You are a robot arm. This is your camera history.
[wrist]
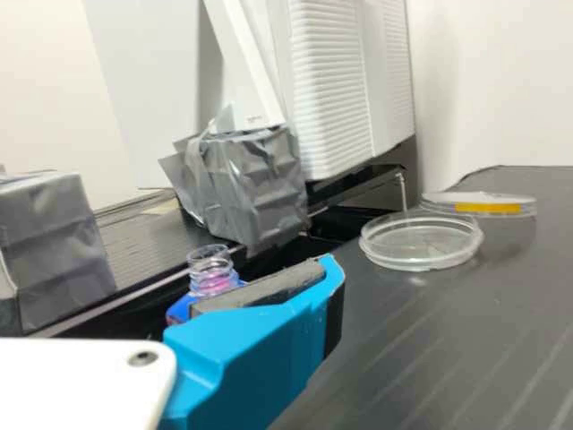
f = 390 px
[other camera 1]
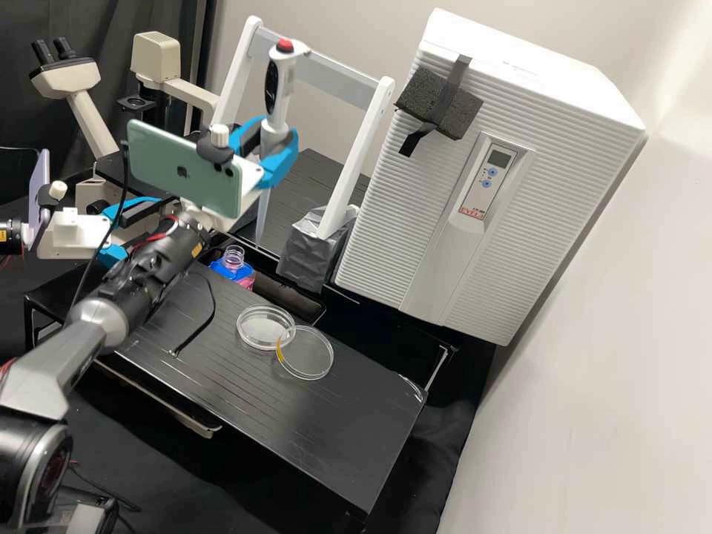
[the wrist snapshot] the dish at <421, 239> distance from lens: 361 mm
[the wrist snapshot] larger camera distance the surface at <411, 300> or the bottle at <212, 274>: The bottle at <212, 274>
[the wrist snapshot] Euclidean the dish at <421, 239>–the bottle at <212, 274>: 190 mm
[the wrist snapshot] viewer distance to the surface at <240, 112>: 445 mm
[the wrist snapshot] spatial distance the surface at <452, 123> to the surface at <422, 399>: 606 mm
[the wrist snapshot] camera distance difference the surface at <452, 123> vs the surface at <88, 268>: 343 mm
